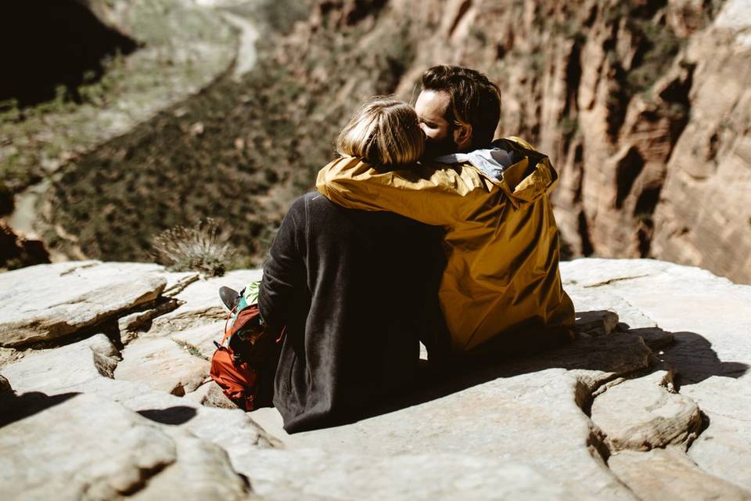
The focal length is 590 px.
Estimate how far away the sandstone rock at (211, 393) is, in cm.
324.6
